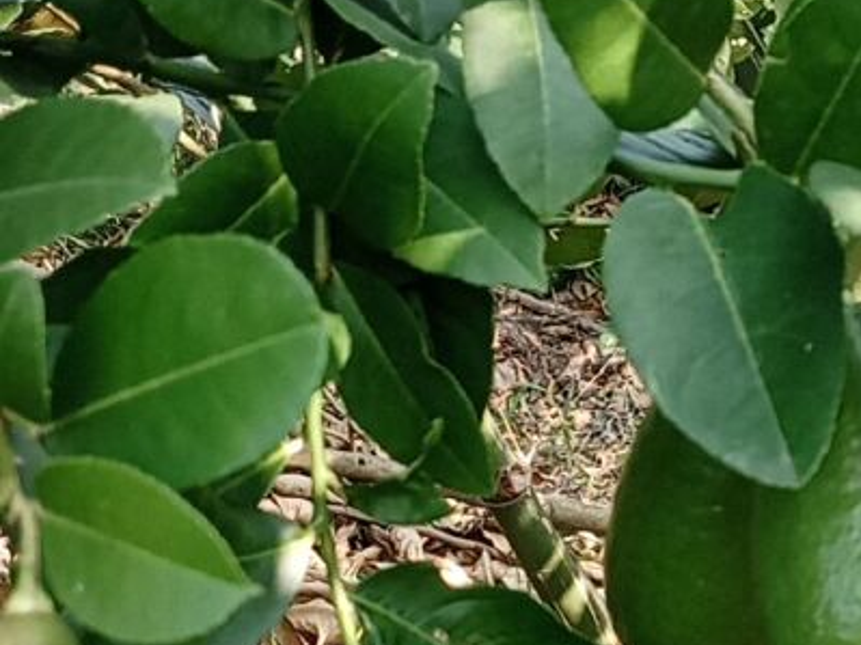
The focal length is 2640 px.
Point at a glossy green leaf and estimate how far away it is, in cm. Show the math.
Position in the image: (734, 322)
Edge pixels: (672, 195), (795, 486)
Apparent size = √((795 − 672)² + (486 − 195)²) = 316 px
True size ≈ 6.5 cm
Depth = focal length × true size ÷ apparent size = 2640 × 6.5 ÷ 316 = 54.3 cm
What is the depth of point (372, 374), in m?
0.593
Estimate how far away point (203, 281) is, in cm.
53.2
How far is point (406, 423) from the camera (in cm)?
59.7
